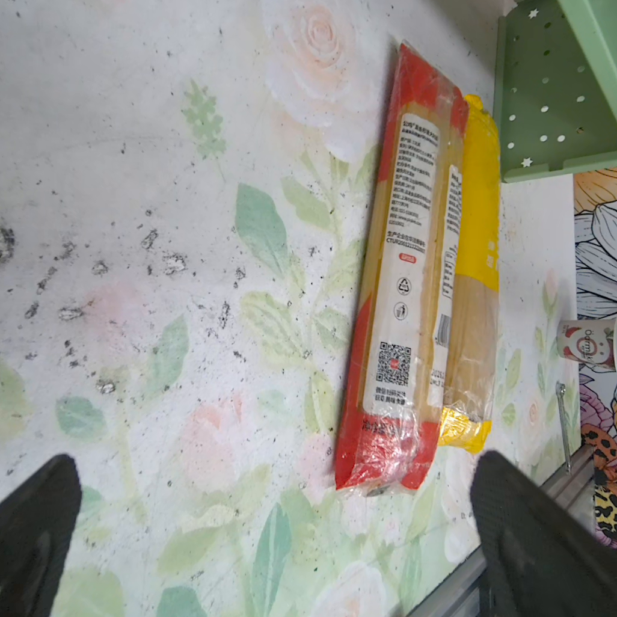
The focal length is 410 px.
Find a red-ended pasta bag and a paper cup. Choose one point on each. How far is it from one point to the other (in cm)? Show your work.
Red-ended pasta bag: pixel (395, 385), depth ~ 25.3 cm
Paper cup: pixel (599, 343), depth ~ 50.9 cm
Gap in the image plane ~ 33.3 cm
Depth gap = 50.9 - 25.3 = 25.6 cm
Total distance = sqrt(gap in the image plane**2 + depth gap**2) = sqrt(33.3**2 + 25.6**2) = 42.0 cm
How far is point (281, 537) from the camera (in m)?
0.23
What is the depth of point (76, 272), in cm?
16.3
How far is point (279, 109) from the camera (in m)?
0.24
